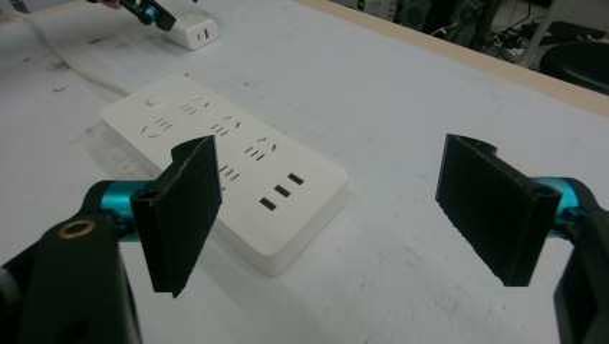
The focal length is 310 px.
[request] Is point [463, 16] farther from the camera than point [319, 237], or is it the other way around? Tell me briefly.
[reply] I think point [463, 16].
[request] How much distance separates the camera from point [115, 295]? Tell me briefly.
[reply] Roughly 5.1 centimeters.
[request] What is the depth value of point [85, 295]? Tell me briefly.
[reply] Around 5.1 centimeters.
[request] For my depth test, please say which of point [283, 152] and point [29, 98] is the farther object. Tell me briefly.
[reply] Looks like point [29, 98].
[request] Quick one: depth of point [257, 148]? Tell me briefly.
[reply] The camera is 24.1 centimeters from point [257, 148].
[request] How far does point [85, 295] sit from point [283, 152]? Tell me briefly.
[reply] That's roughly 19.1 centimeters.
